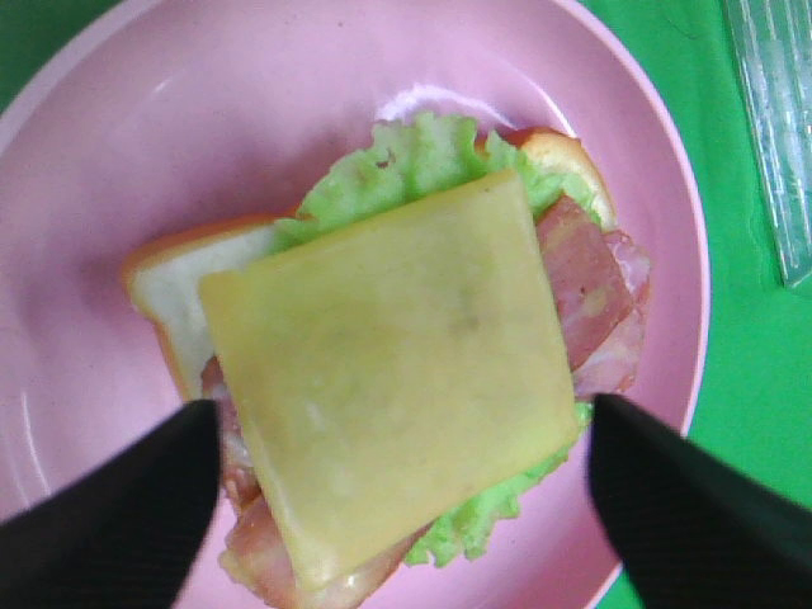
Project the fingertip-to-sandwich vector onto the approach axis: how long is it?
2.9cm from the fingertips.

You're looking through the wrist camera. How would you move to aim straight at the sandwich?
0.1cm to the right and 0.7cm up to line up with the sandwich.

